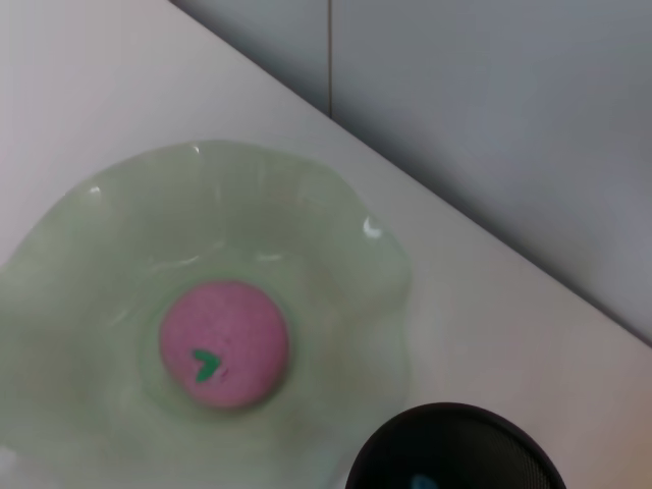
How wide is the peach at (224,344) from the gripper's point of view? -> I'd estimate 6.8 centimeters.
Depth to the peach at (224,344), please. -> Around 30.3 centimeters.
